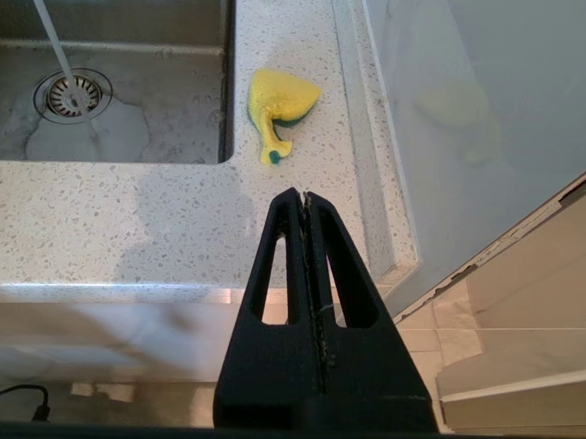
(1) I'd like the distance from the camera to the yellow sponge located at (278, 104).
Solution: approximately 32.2 cm
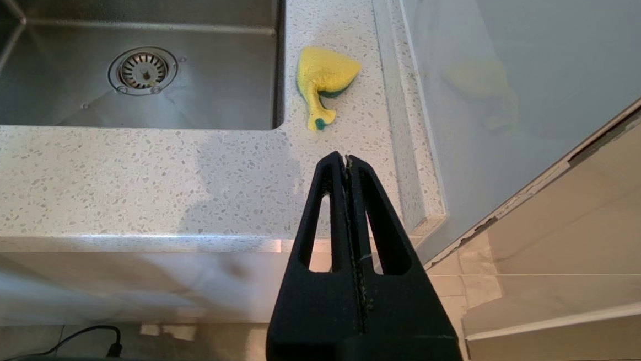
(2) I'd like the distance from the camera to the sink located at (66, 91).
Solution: approximately 57.2 cm
